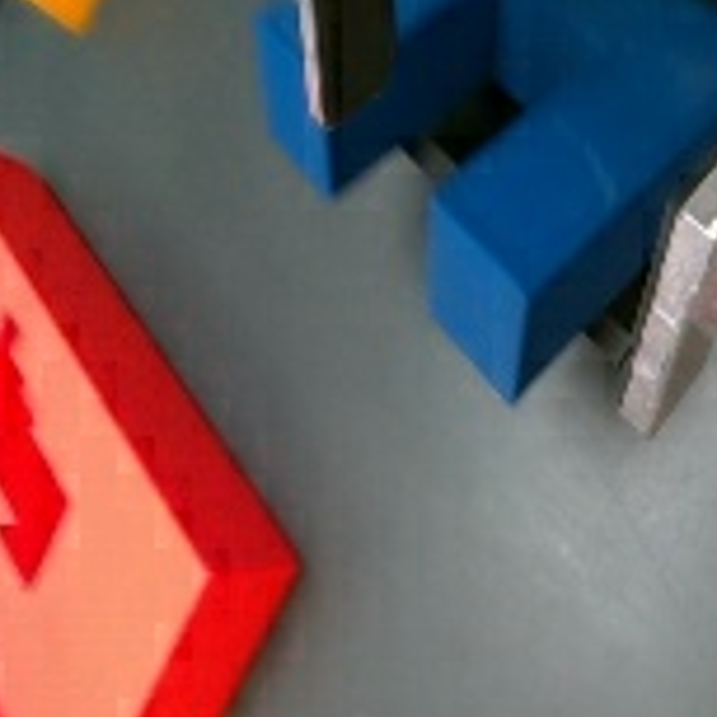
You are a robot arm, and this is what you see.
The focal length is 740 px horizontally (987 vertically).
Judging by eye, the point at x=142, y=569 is 10.1 in from the camera.
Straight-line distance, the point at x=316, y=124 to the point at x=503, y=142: 2.0 in.
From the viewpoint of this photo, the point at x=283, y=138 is 8.5 in away.
